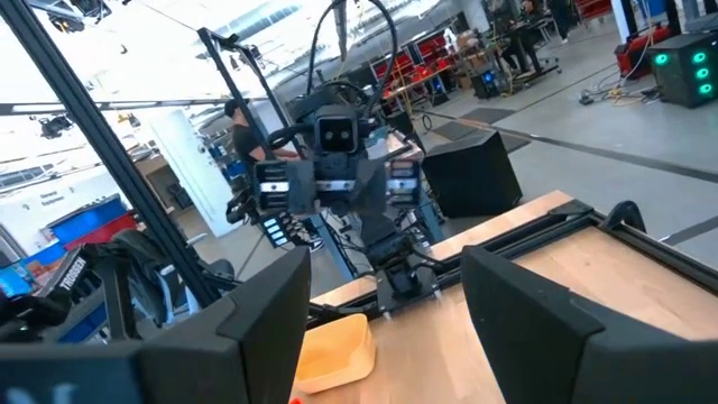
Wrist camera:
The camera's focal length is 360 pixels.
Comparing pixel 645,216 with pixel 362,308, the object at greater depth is pixel 645,216.
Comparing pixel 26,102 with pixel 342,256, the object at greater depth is pixel 26,102.
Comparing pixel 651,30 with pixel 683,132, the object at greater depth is pixel 651,30.
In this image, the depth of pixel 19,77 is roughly 330 centimeters.
